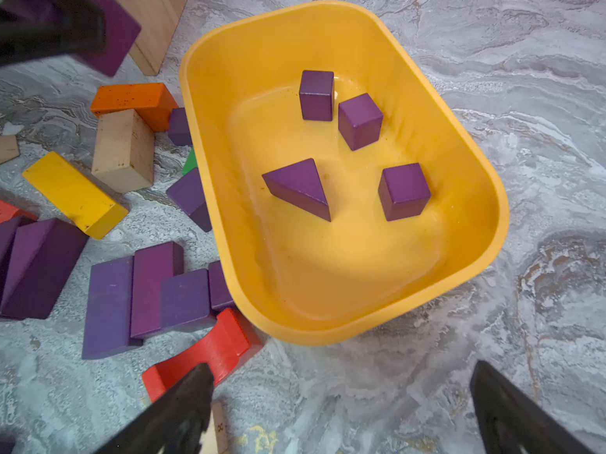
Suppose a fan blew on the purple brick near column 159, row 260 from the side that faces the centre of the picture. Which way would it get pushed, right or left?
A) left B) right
A

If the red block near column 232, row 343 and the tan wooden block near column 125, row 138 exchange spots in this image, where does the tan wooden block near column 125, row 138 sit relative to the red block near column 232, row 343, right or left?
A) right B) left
A

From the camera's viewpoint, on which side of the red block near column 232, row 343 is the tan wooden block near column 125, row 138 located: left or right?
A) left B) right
A

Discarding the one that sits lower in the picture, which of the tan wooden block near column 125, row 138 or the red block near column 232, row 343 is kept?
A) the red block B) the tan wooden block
B

